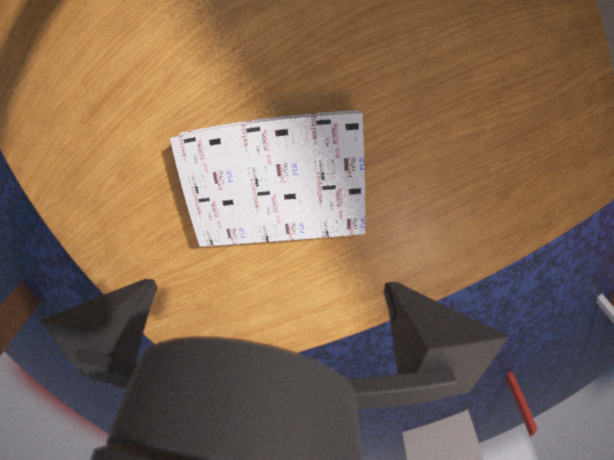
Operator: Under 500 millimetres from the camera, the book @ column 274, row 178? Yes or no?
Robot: Yes
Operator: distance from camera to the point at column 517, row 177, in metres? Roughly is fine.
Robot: I'd say 0.32 metres.
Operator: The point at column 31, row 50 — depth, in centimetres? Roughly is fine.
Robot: Maybe 22 centimetres.
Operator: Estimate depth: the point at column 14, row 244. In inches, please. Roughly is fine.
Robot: Roughly 46 inches.
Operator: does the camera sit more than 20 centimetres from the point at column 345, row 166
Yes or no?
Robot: Yes
